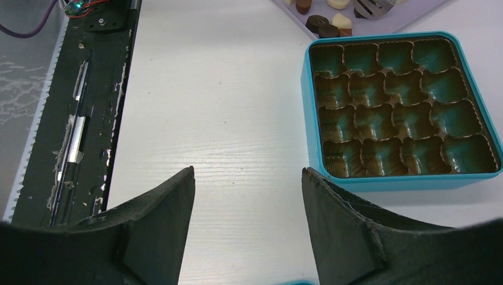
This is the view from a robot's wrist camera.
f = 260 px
[request] Assuming x increases rightward, does the teal box at (402, 136) have a larger x-coordinate than the image's centre pixel?
(A) no
(B) yes
[reply] (B) yes
[request] To reach the lilac tray at (385, 26) from the image centre, should the gripper move towards or away from the image's right edge?
(A) away from
(B) towards
[reply] (B) towards
[request] Mirror this picture across its vertical midline: is the teal box at (402, 136) now right or left of centre?
(A) left
(B) right
[reply] (A) left
